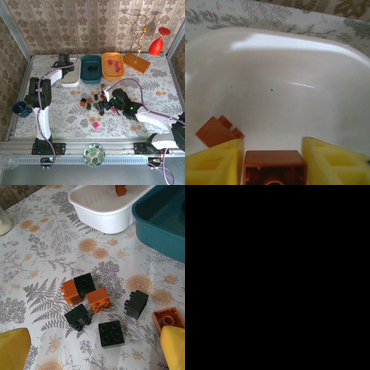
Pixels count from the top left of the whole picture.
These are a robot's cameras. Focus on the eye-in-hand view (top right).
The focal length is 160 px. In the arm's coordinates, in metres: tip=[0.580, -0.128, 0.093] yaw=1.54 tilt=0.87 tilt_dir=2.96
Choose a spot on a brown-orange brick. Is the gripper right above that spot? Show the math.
Brown-orange brick: at (274, 164)
Going straight down, the gripper lands at: (273, 146)
Gap right in the picture ≈ -0.003 m
Gap up in the picture ≈ -0.010 m
Picture right, in the arm's axes = (cos(yaw), sin(yaw)) = (cos(1.54), sin(1.54)) = (0.031, 1.000)
Picture up, in the arm's axes = (-sin(yaw), cos(yaw)) = (-1.000, 0.031)
Move = gap right * picture right + gap up * picture up = -0.003 * (0.031, 1.000) + (-0.010) * (-1.000, 0.031) = (0.010, -0.003) m
Goal = tip + move = (0.580, -0.128) + (0.010, -0.003) = (0.590, -0.131) m
Length of the move = sqrt(0.010^2 + (-0.003)^2) = 0.010 m
Lined up (within 0.02 m)? 0.010 < 0.02, so yes
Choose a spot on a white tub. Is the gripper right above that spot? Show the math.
White tub: at (272, 72)
Going straight down, the gripper lands at: (273, 146)
Gap right in the picture ≈ 0.008 m
Gap up in the picture ≈ 0.073 m
Picture right, in the arm's axes = (cos(yaw), sin(yaw)) = (cos(1.54), sin(1.54)) = (0.031, 1.000)
Picture up, in the arm's axes = (-sin(yaw), cos(yaw)) = (-1.000, 0.031)
Move = gap right * picture right + gap up * picture up = 0.008 * (0.031, 1.000) + 0.073 * (-1.000, 0.031) = (-0.073, 0.010) m
Goal = tip + move = (0.580, -0.128) + (-0.073, 0.010) = (0.507, -0.118) m
Length of the move = sqrt((-0.073)^2 + 0.010^2) = 0.074 m
Lined up (within 0.02 m)? 0.074 >= 0.02, so no
